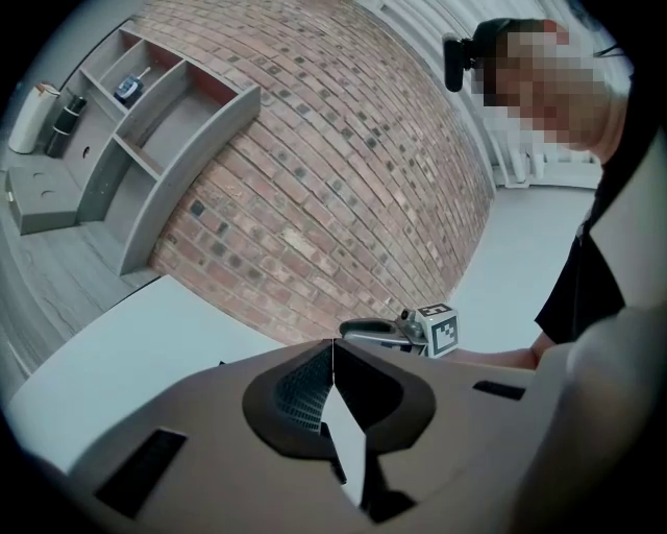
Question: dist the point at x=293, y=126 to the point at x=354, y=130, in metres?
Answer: 0.224

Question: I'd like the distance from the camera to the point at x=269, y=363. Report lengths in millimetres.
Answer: 72

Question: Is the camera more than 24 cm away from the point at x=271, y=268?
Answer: yep

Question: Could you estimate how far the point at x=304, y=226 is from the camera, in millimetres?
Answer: 500

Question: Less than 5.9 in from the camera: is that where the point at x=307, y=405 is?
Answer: yep

